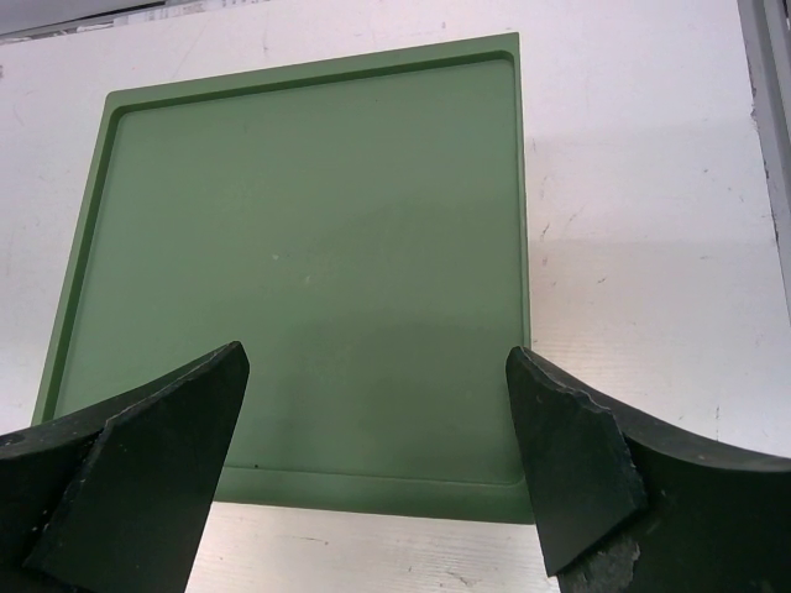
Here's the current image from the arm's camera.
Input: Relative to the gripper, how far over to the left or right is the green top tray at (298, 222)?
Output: About 3 centimeters to the left, I think.
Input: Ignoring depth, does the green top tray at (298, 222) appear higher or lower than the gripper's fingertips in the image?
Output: In the image, the green top tray at (298, 222) appears higher than the gripper's fingertips.
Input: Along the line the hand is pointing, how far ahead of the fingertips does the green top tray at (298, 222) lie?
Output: Around 7 centimeters to go.
